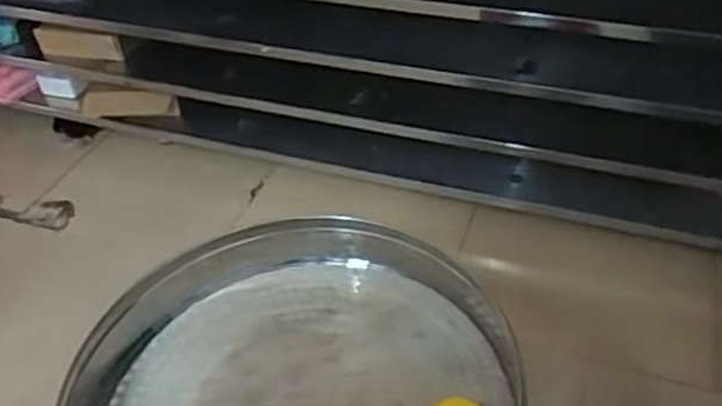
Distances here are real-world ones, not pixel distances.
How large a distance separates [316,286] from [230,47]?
3.454ft

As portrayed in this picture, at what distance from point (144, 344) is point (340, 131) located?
3.501 feet

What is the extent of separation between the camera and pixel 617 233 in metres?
1.778

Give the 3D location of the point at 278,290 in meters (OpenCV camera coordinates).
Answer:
(-0.116, 0.123, 1.037)

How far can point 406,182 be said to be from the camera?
6.480 ft

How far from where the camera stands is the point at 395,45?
167.5 cm

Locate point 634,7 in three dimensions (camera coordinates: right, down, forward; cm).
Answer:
(54.1, -38.7, 137.6)

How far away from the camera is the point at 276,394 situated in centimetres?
92.0

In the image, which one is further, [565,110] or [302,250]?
[565,110]

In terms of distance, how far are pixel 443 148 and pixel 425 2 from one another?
0.413 m

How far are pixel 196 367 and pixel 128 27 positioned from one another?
134.1 cm

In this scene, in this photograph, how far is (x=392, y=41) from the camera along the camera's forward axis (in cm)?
167.7

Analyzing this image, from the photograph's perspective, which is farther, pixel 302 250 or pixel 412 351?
pixel 302 250

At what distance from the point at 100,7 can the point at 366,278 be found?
1.383 m

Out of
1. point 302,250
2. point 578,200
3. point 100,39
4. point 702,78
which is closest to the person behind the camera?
point 302,250

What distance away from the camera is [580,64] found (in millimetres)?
1511

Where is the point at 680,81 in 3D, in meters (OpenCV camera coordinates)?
(0.651, -0.247, 1.419)

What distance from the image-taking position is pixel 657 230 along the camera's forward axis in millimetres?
1722

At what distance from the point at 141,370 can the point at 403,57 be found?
3.297 feet

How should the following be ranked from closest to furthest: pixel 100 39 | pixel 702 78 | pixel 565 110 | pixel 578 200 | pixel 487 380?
pixel 487 380, pixel 702 78, pixel 565 110, pixel 578 200, pixel 100 39

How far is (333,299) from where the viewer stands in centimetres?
102.0

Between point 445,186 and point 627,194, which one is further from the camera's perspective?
point 445,186

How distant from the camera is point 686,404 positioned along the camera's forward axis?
4.497 feet
